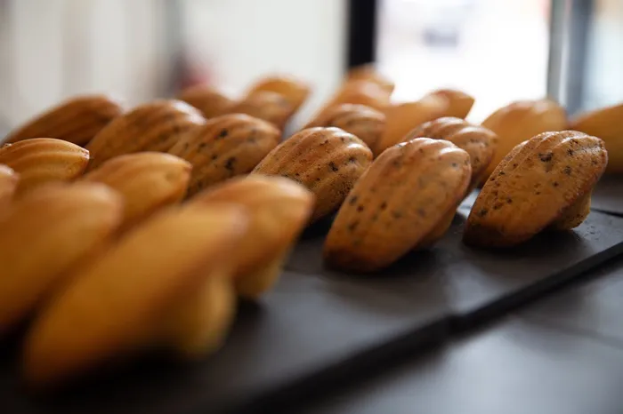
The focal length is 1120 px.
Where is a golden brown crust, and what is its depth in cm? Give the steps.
Pixel: (129, 291)
Opposite edges: (26, 373), (238, 208)
Apparent size = sqrt((238 - 26)**2 + (373 - 208)**2) = 269 px
True size ~ 7.0 cm
Depth = focal length * true size / apparent size = 1120 * 7.0 / 269 = 29.1 cm
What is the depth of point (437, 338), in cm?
35.1
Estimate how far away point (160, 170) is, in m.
0.378
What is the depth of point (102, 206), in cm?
31.3
